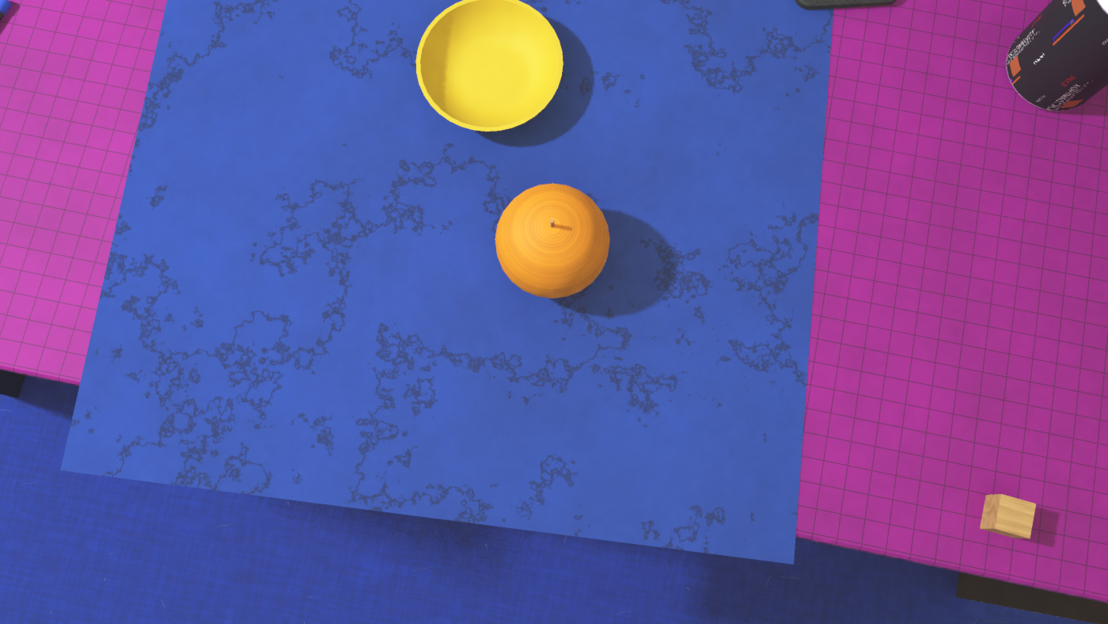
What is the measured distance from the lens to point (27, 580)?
4.404 feet

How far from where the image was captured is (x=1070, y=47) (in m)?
0.625

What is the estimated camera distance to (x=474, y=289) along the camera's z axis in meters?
0.670

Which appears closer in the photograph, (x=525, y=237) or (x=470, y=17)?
(x=525, y=237)

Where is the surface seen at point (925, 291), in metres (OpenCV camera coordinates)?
(0.253, -0.014, 0.669)

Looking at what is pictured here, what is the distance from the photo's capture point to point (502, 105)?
693mm

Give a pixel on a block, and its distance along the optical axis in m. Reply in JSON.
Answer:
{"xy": [1007, 515], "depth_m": 0.616}

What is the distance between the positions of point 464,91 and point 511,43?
0.049 metres

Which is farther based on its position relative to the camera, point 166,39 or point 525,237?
point 166,39

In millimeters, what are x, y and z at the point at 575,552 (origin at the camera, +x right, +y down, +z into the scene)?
(30, 330, 1349)

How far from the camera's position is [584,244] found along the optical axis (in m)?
0.611

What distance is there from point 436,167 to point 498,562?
2.606ft

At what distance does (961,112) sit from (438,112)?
369mm

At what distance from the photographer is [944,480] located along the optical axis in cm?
64.3

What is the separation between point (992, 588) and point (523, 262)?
0.921 metres

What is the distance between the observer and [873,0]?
2.315 ft

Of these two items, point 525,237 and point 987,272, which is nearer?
point 525,237

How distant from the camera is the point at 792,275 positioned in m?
0.671
